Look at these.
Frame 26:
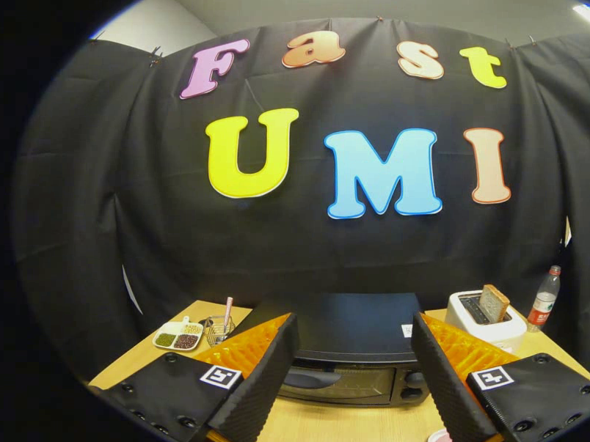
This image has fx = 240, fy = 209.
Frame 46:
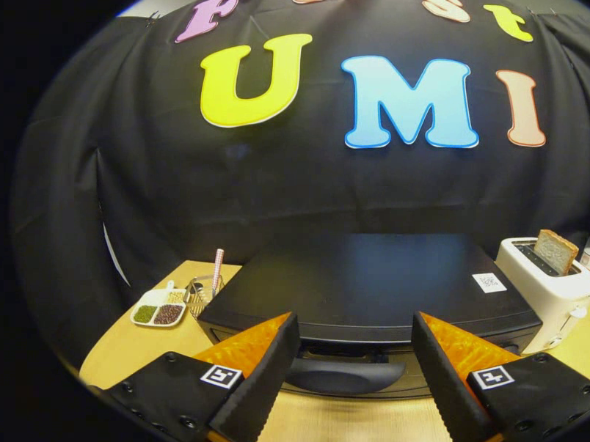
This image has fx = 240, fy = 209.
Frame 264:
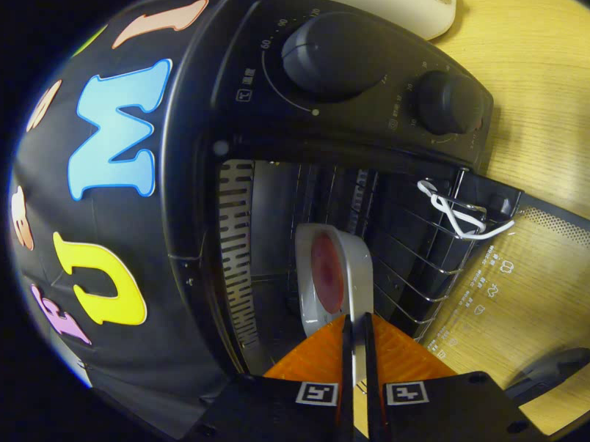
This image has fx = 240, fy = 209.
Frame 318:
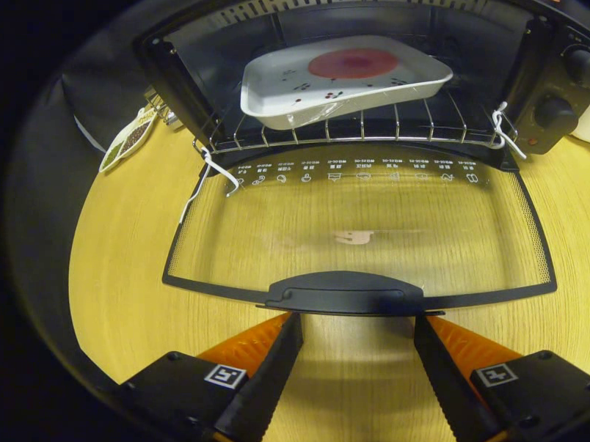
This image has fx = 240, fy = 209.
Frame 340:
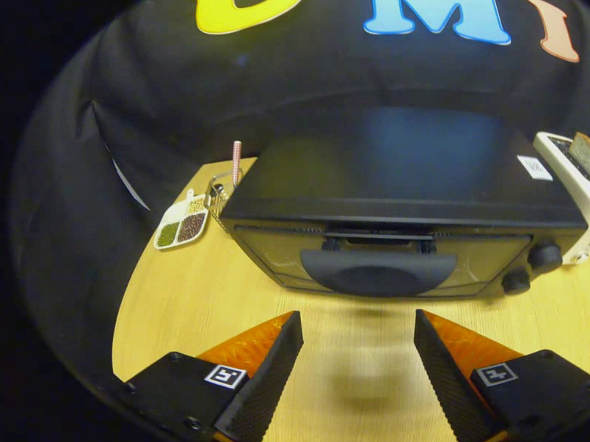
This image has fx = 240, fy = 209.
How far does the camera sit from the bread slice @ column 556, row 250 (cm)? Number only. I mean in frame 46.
19

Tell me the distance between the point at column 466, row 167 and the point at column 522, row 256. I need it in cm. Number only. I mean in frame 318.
10

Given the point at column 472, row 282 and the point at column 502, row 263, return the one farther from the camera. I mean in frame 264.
point at column 472, row 282

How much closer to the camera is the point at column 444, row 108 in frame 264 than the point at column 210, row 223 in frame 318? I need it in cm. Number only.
13

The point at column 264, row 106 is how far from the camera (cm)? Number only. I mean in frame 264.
7

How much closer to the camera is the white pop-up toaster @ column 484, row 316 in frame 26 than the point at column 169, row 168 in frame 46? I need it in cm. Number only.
31

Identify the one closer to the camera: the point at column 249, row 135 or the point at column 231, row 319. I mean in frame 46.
point at column 231, row 319

